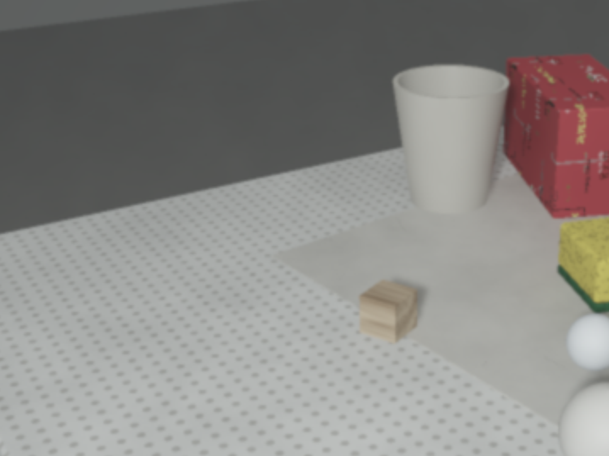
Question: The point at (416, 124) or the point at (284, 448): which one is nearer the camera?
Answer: point at (284, 448)

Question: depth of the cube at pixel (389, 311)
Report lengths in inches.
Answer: 21.8

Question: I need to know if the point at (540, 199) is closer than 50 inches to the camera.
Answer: yes

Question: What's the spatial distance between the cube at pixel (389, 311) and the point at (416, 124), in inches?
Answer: 6.9

